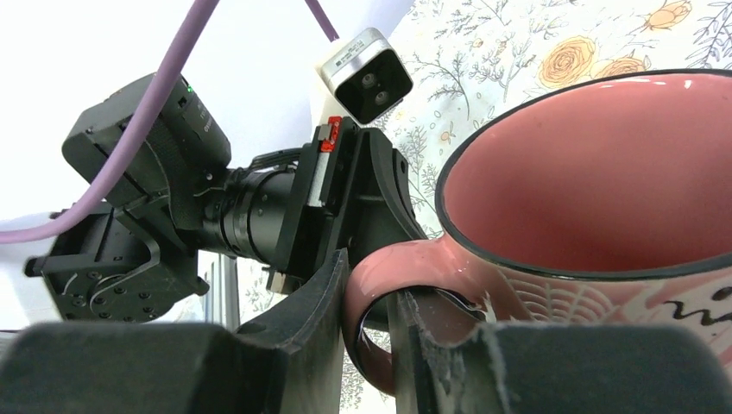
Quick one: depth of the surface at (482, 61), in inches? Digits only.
12.3
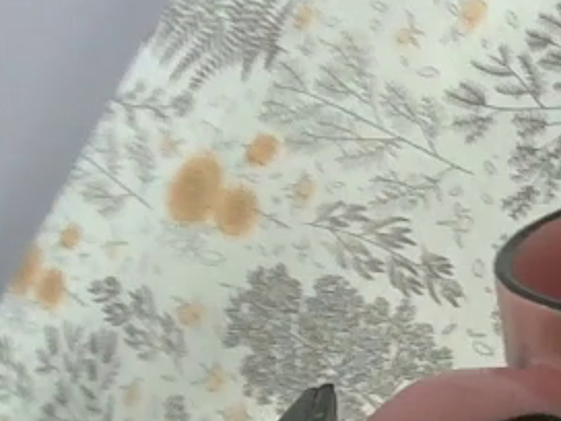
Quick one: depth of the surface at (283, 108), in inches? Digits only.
20.8
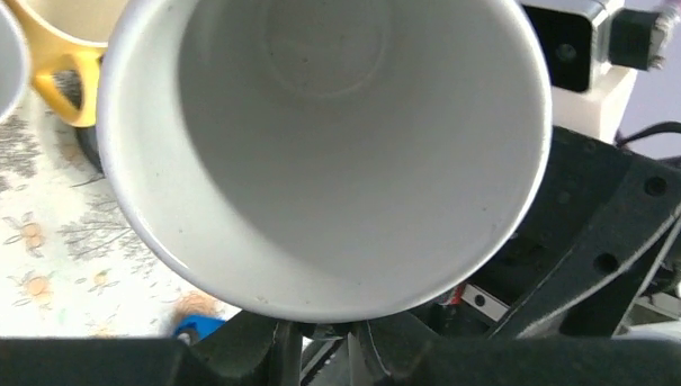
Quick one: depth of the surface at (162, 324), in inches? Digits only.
15.0
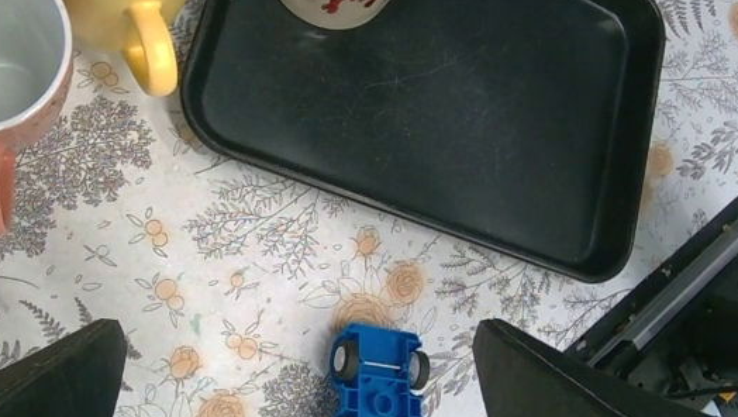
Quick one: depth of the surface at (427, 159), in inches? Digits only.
16.9
